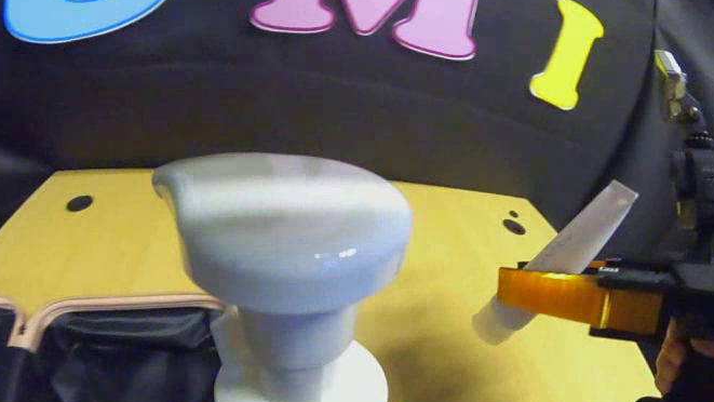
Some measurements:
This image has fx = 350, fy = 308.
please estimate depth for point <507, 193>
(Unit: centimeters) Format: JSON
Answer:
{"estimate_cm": 83.5}
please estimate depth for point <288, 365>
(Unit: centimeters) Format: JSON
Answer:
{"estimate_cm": 6.3}
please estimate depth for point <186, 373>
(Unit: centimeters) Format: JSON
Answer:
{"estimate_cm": 26.9}
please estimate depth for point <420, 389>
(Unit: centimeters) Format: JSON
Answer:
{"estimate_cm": 32.9}
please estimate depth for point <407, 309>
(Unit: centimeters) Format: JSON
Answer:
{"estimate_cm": 43.9}
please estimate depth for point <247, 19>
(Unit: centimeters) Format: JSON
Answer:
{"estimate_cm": 42.2}
